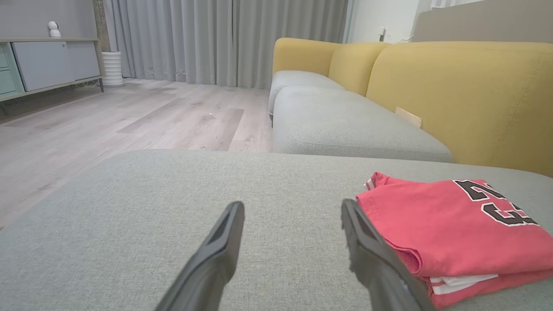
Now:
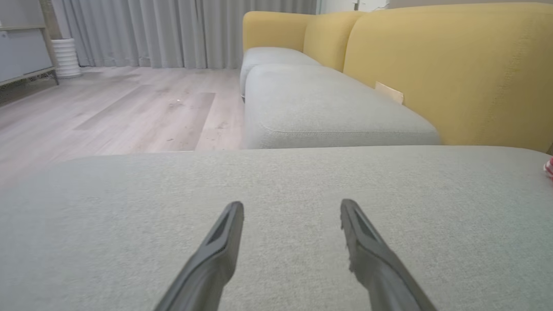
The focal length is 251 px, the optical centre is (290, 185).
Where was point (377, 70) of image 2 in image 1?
[399, 96]
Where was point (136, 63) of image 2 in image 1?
[173, 78]
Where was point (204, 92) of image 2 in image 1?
[234, 108]
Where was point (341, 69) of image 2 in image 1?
[364, 94]
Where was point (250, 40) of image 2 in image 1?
[280, 64]
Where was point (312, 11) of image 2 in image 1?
[340, 40]
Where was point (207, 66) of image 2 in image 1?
[237, 85]
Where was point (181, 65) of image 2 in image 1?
[214, 83]
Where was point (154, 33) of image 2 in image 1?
[192, 52]
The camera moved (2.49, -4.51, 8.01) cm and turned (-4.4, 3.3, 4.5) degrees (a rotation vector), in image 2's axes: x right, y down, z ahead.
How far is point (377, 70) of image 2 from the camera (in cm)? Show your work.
Same point in image 1: (399, 96)
Lens distortion: small
Without the rotation = (399, 96) rotated by (4.4, -3.3, -4.5) degrees = (377, 68)
Parallax in y = 68 - 70 = -2 px, too small to triangulate
Estimated depth ≈ 115.5 cm
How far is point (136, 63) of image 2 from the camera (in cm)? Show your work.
Same point in image 1: (173, 78)
Lens distortion: small
Without the rotation = (173, 78) rotated by (4.4, -3.3, -4.5) degrees = (141, 62)
Parallax in x = 141 - 136 = 5 px, too small to triangulate
Estimated depth ≈ 322.1 cm
